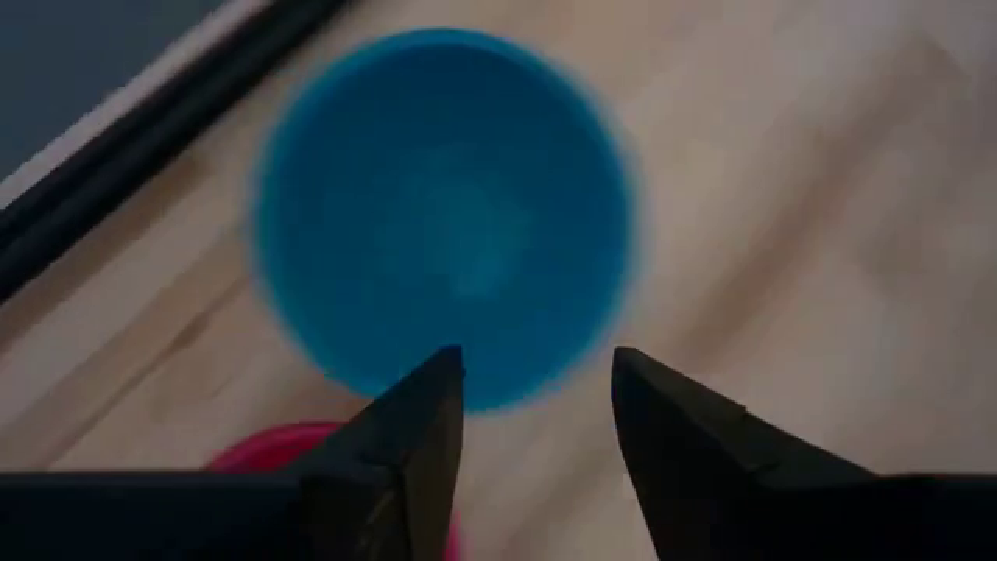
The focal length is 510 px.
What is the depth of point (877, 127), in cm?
31.8
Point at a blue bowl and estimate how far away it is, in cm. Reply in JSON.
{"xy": [444, 211], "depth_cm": 24.8}
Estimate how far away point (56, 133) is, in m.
0.22
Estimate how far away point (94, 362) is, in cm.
23.1
